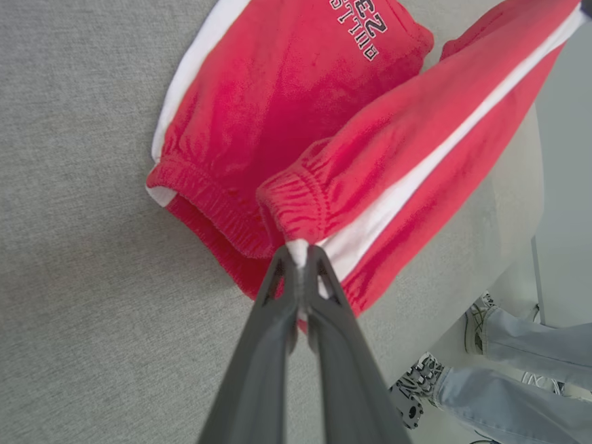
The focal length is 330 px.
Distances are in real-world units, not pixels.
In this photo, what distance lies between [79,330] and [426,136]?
0.647 ft

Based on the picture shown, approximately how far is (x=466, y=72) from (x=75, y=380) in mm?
262

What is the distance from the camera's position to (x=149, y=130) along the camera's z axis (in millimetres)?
198

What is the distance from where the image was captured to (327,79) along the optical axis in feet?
0.82

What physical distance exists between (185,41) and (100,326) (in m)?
0.18

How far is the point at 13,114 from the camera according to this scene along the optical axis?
0.16 m

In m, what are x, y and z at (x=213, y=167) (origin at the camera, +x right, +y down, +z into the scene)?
(-0.049, -0.033, 0.202)

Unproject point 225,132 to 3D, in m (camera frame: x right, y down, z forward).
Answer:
(-0.043, -0.056, 0.210)

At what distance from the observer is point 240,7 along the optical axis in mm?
223

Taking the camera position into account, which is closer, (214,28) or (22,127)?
(22,127)

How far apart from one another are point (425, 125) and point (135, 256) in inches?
6.57

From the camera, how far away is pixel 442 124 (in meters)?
0.16

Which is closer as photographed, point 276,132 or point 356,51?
point 276,132

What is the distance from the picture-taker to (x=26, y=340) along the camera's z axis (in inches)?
6.19

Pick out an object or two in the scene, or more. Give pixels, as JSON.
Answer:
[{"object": "gathered waistband", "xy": [214, 203]}]

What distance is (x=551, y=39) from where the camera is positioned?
7.68 inches

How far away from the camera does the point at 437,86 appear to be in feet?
0.57

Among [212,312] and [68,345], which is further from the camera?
[212,312]
